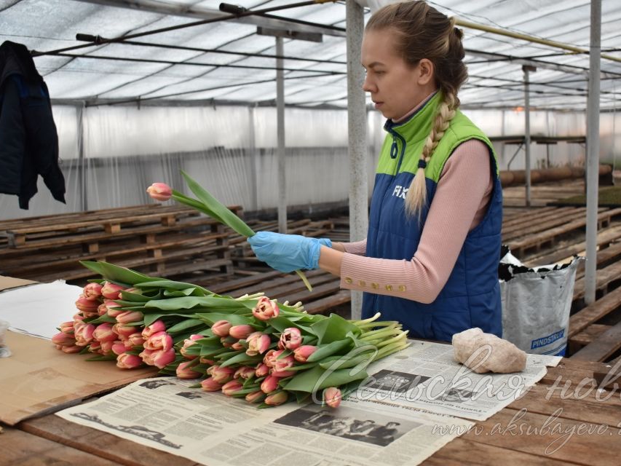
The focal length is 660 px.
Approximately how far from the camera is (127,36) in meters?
6.37

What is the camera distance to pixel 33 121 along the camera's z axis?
5349mm

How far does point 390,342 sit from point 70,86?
29.5 ft

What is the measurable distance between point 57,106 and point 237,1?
4.36m

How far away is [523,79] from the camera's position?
600 inches

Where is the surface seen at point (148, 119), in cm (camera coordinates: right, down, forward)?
(-291, -205, 1178)

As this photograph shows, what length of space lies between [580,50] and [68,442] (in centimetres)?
939

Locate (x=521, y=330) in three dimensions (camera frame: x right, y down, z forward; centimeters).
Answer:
(120, 56, 373)

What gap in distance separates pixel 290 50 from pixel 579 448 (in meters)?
9.20

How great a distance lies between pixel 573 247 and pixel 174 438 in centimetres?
790

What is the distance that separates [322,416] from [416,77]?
97 centimetres

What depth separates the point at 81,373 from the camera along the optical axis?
172 cm

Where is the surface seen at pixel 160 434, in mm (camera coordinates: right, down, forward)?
(-301, 404, 1315)

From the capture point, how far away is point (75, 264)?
683 centimetres

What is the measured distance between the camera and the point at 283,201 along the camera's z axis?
951cm

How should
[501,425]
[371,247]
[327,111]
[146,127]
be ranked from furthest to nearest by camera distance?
1. [327,111]
2. [146,127]
3. [371,247]
4. [501,425]

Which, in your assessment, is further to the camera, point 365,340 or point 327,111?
point 327,111

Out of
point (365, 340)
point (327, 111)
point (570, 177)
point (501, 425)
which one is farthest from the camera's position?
point (570, 177)

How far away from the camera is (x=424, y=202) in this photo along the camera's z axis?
1.81 m

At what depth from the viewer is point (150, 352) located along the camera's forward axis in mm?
1685

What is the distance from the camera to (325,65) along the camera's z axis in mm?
11212

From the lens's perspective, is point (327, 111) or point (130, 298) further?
point (327, 111)

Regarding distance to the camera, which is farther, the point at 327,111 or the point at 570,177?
the point at 570,177
